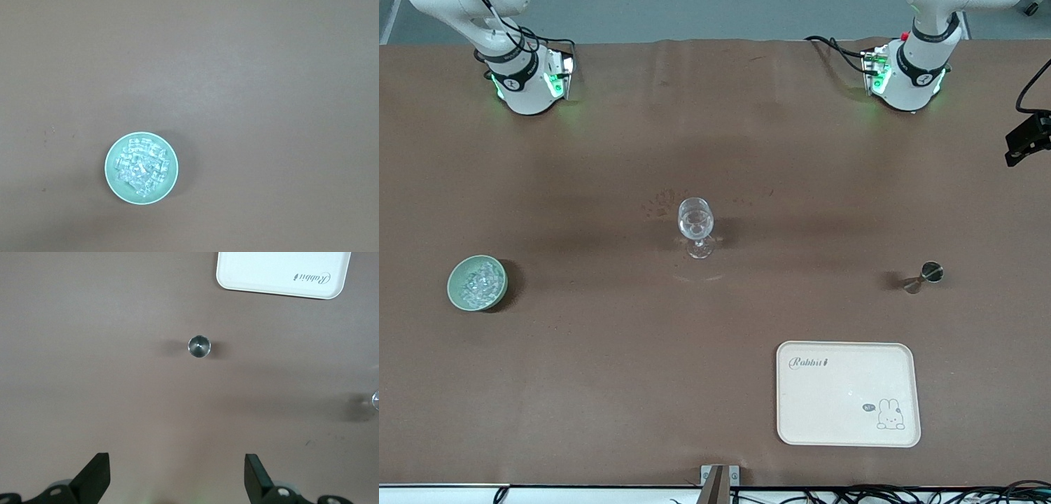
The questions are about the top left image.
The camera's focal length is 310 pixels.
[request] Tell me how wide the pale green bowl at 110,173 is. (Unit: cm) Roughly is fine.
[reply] 14 cm
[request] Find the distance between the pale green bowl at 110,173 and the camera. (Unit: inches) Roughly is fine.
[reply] 23 in
